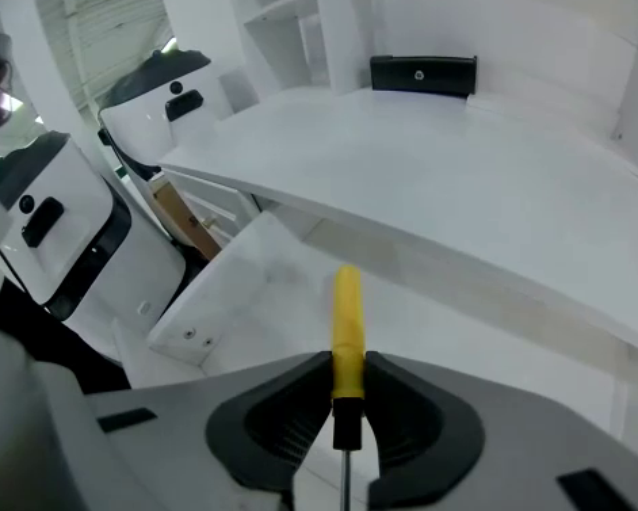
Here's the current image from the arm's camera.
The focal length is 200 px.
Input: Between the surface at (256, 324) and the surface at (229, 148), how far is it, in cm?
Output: 27 centimetres.
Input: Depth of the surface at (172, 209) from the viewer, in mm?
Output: 581 millimetres.
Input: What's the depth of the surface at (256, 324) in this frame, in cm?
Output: 24 centimetres.
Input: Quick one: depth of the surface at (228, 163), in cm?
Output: 25 centimetres.
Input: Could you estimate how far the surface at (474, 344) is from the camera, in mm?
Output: 163 millimetres.
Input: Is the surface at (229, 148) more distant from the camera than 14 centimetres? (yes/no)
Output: Yes.
